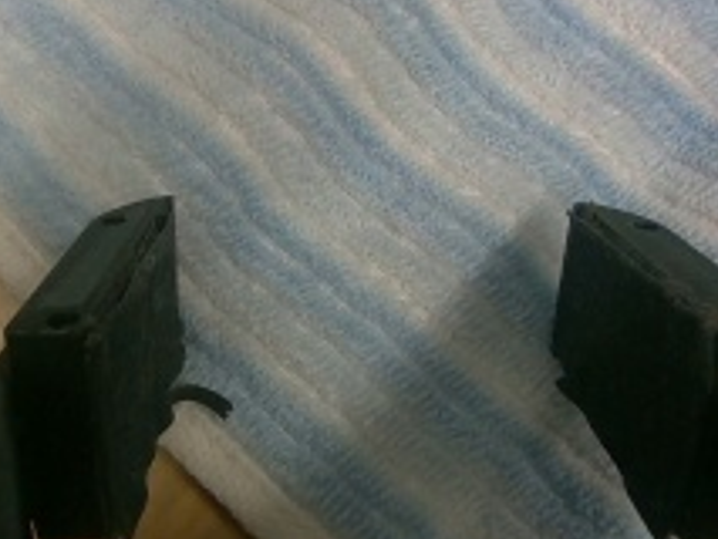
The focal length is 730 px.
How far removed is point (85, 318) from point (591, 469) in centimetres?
7.1

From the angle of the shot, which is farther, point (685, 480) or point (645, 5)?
point (645, 5)

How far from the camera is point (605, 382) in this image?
8.9 centimetres

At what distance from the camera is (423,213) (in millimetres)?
117

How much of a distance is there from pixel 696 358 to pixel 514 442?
4.4 centimetres

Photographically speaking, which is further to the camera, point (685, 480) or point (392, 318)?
point (392, 318)

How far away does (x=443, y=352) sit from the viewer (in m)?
0.12

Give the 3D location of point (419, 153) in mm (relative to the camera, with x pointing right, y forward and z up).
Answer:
(10, 119, 19)

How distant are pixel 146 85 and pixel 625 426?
0.280ft

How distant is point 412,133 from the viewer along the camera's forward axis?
12.0 cm

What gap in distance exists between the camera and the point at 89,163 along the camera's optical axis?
0.11 metres

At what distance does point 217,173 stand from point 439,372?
0.153ft

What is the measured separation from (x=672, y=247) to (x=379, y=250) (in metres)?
0.04

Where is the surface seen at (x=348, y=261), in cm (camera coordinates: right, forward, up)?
(-0.2, 11.4, 0.1)

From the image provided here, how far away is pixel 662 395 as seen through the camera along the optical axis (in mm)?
79

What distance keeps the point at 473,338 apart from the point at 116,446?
61 mm

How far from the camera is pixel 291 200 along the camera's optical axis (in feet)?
0.38

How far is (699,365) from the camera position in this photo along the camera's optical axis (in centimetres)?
7.3

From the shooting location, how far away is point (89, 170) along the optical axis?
11.3 cm

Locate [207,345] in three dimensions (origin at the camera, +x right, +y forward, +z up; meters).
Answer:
(-0.023, 0.112, -0.012)
